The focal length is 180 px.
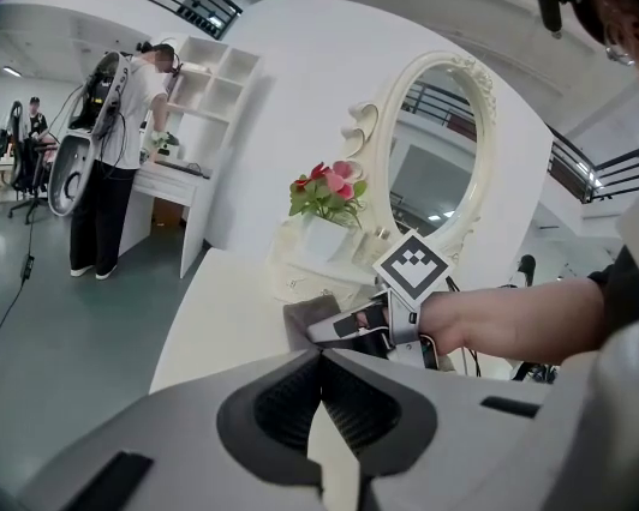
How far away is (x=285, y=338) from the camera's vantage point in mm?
238

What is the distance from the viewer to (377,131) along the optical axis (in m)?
0.333

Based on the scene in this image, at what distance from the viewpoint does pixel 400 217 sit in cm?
301.8

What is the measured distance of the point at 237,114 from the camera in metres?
1.203

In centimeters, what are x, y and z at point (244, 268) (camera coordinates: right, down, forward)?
(-15.5, 2.6, 35.6)

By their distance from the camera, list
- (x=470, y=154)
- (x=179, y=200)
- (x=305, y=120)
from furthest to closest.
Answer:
(x=470, y=154), (x=305, y=120), (x=179, y=200)

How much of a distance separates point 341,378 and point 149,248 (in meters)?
2.049

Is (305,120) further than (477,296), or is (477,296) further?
(305,120)

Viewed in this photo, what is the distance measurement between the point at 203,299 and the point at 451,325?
12.44 inches

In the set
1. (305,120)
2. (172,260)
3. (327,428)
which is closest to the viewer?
(327,428)

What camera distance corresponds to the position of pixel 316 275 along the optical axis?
303mm

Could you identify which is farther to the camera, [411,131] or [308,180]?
[411,131]

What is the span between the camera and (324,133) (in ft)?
3.924

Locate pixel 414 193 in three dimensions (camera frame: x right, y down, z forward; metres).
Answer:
(1.575, -1.029, 2.732)

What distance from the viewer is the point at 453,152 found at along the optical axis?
91.17 inches

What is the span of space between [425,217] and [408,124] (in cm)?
159.2

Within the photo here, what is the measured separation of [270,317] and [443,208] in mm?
3261

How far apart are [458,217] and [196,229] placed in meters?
1.690

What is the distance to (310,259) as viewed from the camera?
0.295 m

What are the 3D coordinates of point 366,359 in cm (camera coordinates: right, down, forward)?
(2.7, 5.8, 9.1)

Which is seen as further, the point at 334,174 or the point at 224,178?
the point at 224,178

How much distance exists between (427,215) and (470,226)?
2.540 metres

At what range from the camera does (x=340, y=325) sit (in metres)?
0.205
